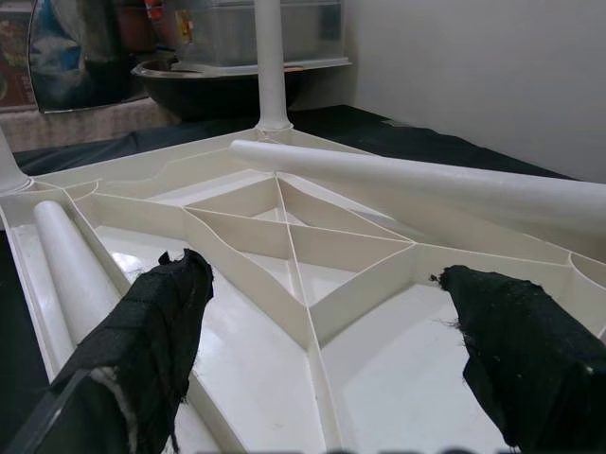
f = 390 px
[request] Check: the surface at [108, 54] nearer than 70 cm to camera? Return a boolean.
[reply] False
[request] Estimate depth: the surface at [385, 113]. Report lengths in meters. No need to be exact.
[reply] ~0.72 m.
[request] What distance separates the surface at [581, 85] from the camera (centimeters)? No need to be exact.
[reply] ~45 cm.
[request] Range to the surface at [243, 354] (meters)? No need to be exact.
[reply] ~0.22 m.
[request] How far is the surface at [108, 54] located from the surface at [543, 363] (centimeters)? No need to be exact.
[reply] ~101 cm.
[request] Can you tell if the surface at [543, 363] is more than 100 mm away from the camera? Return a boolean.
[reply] False
